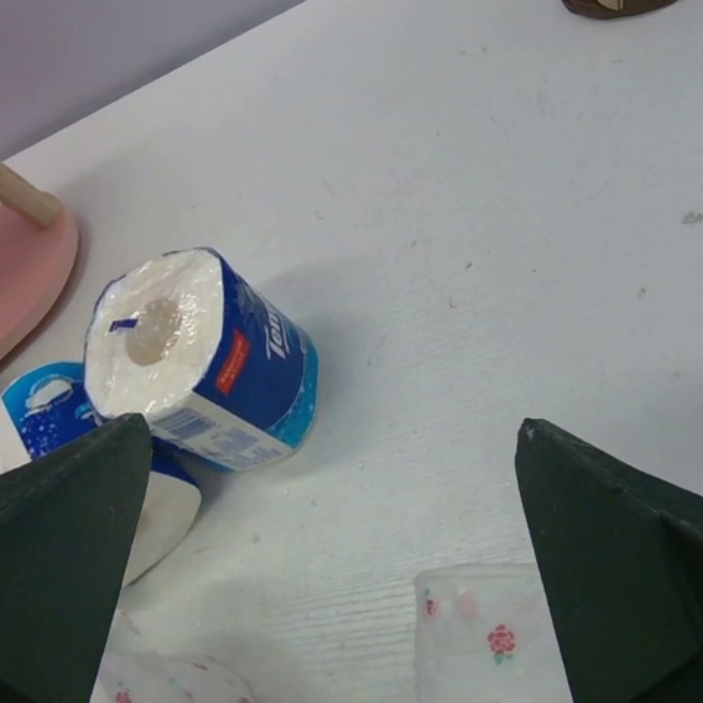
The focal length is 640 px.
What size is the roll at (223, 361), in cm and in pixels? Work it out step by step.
True size ≈ 14.5 cm
Edge pixels: (96, 306), (315, 401)
Size in pixels = √((315 − 96)² + (401 − 306)²) = 239 px
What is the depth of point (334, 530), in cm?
37.8
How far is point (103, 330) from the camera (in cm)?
37.0
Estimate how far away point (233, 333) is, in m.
0.338
